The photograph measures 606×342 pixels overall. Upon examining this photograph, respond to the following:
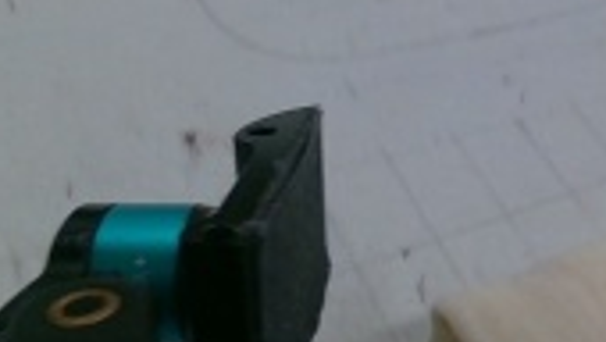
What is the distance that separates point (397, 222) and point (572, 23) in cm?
10.1

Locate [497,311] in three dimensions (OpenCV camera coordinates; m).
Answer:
(0.033, 0.024, 0.129)

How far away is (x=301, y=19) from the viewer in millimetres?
207

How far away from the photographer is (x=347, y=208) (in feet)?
0.561

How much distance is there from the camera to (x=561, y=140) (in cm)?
19.4

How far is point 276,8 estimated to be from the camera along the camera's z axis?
0.208 meters

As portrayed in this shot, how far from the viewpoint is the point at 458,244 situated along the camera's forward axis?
169 mm

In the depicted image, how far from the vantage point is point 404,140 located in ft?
0.610

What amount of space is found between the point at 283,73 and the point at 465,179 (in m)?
0.052

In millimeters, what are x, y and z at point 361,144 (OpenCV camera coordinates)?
(14, -6, 183)

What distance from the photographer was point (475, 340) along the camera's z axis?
125 mm

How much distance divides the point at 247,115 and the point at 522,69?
0.080 m

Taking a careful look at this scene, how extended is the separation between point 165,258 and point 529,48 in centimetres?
16.3

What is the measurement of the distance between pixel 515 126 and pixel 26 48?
0.388 ft

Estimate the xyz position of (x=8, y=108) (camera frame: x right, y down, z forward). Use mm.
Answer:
(-61, -14, 174)

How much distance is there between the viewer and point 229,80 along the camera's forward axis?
190 mm

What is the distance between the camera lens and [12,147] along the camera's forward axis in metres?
0.169
